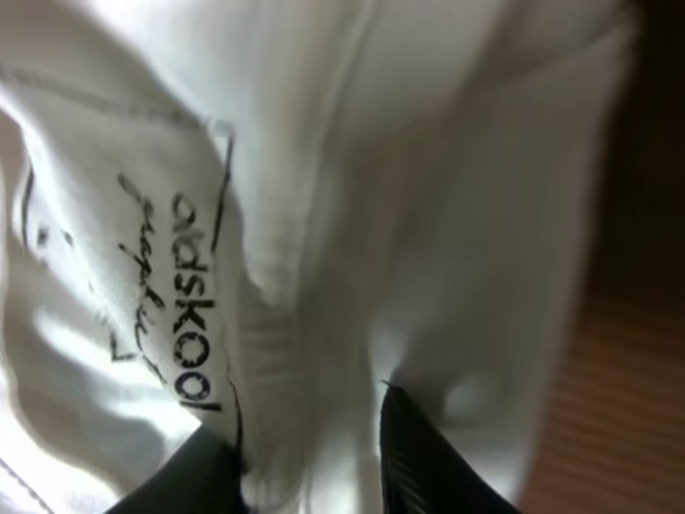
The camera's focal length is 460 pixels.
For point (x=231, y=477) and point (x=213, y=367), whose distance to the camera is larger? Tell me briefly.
The more distant is point (x=213, y=367).
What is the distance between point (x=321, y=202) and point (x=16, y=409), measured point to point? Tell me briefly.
Estimated: 8.5 cm.
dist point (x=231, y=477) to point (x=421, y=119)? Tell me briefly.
Looks like 6.9 cm.
